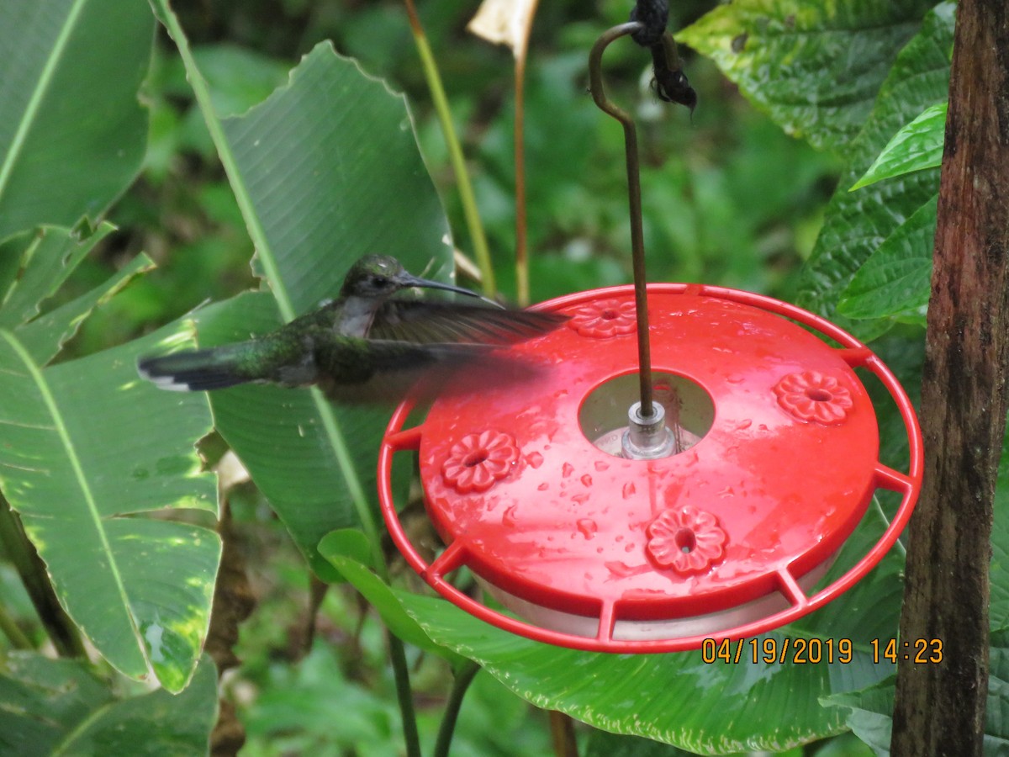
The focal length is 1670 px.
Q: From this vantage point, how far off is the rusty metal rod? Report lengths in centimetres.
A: From the lens, the rusty metal rod is about 63.1 centimeters away.
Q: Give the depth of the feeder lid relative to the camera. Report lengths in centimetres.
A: The estimated depth of the feeder lid from the camera is 65.5 centimeters.
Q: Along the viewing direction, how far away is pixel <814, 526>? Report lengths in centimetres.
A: Measured from the camera, pixel <814, 526> is 63.9 centimeters away.
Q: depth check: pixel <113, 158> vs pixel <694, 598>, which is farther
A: In terms of distance to the camera, between pixel <113, 158> and pixel <694, 598> the larger belongs to pixel <113, 158>.
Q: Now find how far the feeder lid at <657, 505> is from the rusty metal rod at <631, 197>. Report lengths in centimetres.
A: The feeder lid at <657, 505> lies at a distance from the rusty metal rod at <631, 197> of about 12.1 centimeters.
